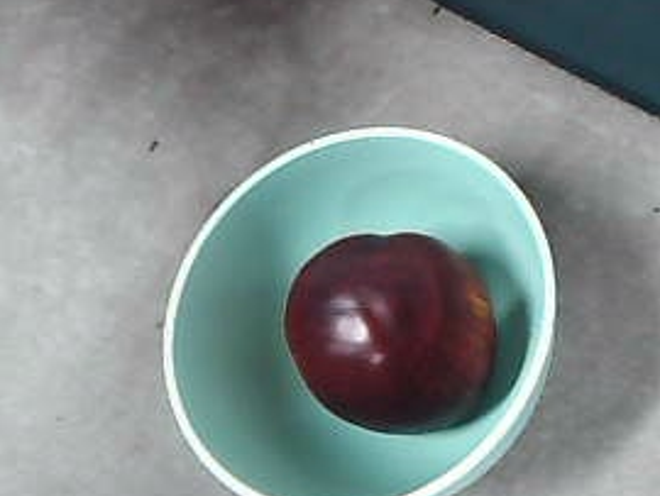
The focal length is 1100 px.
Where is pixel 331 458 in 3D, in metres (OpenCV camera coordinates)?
(0.000, 0.067, 0.345)

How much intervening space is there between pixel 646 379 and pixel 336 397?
97mm

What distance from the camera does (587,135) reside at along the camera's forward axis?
37.2 centimetres

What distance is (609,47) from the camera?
37.8 centimetres

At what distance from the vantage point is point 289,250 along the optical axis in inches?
14.16

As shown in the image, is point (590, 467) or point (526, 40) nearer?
point (590, 467)

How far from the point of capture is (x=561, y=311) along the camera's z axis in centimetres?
35.1

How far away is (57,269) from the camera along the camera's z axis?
1.424 feet

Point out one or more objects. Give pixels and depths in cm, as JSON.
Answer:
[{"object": "plum", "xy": [392, 331], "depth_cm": 30.3}]

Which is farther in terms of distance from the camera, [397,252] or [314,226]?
[314,226]

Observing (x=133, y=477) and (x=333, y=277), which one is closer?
(x=333, y=277)

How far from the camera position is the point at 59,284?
1.414 feet

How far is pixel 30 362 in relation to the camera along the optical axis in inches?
16.58

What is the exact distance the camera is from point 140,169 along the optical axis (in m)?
0.44

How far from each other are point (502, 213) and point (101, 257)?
172mm

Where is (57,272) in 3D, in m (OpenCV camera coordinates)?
(-0.106, 0.010, 0.434)

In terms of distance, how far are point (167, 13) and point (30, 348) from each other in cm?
15.0

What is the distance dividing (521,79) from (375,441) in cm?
13.9
